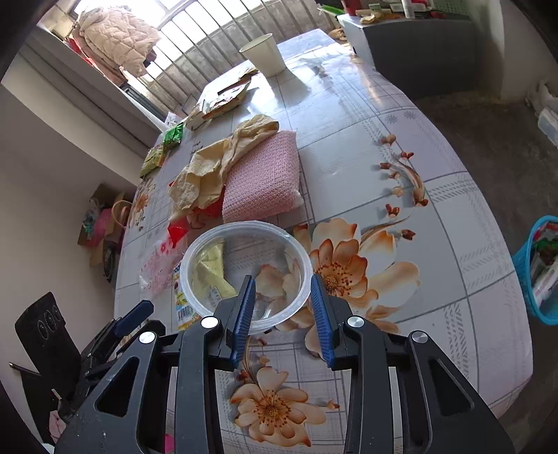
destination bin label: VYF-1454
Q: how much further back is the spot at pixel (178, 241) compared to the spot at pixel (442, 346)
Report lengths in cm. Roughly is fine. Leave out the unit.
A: 16
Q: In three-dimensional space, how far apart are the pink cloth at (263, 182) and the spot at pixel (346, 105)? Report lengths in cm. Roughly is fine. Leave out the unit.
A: 15
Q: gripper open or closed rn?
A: open
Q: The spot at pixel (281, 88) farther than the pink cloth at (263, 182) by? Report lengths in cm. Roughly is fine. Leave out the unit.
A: 13
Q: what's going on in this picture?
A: A black gripper is over a bed with a floral sheet, where a white ring, a folded pink cloth, a tan cloth and some packets are lying.
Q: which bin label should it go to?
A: VYF-1454
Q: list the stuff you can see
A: floral sheet, white ring, folded pink cloth, tan cloth, cup, blue basket, gripper
